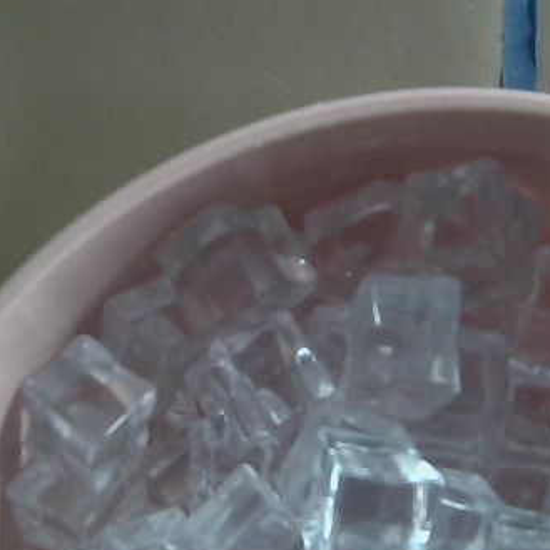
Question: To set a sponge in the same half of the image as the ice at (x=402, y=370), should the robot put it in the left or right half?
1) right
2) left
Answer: 1

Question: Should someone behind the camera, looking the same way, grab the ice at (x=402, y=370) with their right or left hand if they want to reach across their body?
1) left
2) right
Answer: 1

